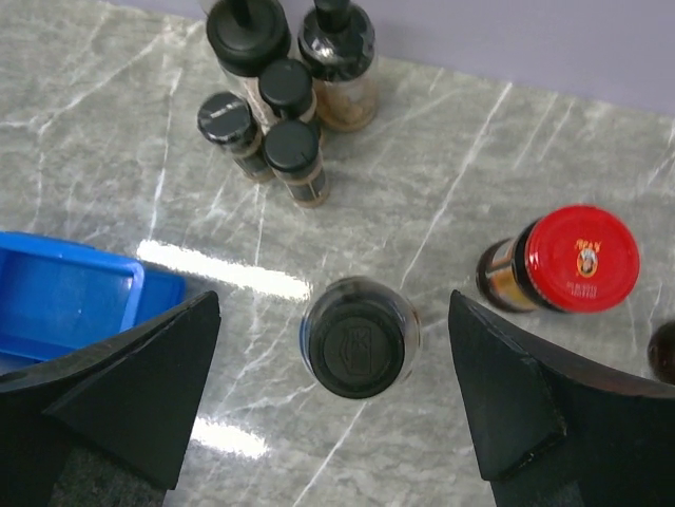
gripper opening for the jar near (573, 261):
6.2 cm
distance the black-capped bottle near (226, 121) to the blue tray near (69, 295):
24.1 cm
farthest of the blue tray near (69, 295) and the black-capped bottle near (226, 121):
the blue tray
